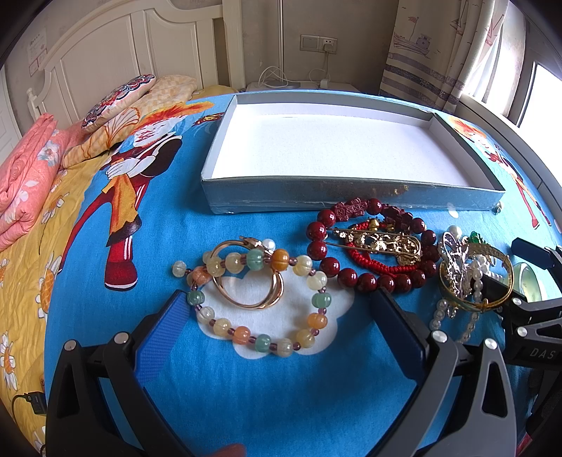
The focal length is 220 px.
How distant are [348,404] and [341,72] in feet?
3.82

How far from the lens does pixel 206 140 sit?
21.5 cm

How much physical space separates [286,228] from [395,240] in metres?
0.07

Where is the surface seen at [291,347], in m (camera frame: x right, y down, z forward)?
(0.006, 0.056, 0.094)

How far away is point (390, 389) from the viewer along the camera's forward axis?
0.08m

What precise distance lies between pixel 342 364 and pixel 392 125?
28.4 cm

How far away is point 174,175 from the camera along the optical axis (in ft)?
0.59

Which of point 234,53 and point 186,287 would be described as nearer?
point 186,287

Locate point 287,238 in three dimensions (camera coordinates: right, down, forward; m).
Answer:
(0.005, 0.004, 0.137)

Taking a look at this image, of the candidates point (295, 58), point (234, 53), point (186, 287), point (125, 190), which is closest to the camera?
point (186, 287)

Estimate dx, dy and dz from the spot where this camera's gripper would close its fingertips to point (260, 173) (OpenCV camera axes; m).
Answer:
(-0.015, -0.082, 0.040)

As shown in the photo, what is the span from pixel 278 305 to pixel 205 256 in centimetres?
5.0

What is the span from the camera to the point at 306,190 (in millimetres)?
132

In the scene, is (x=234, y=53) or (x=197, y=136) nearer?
(x=197, y=136)

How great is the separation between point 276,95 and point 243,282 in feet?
0.73

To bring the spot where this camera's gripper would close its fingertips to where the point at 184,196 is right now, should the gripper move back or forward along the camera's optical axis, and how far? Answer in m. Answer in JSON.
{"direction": "forward", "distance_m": 0.033}

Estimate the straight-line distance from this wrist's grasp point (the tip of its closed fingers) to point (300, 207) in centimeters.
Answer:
5.4

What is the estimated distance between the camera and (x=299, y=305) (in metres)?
0.11

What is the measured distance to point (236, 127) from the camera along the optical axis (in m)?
0.22

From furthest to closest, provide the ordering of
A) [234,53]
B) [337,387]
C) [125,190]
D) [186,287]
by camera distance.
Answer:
[234,53] → [125,190] → [186,287] → [337,387]

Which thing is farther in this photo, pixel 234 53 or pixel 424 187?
pixel 234 53

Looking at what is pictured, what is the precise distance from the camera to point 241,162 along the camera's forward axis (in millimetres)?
179

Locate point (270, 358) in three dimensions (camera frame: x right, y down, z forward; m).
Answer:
(-0.005, 0.063, 0.095)

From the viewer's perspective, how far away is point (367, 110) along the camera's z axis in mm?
237

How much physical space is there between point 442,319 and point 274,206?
0.436ft

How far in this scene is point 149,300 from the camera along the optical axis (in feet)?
0.36

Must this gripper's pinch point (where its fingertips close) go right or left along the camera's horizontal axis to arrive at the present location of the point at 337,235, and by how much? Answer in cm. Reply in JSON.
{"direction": "right", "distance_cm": 3.6}
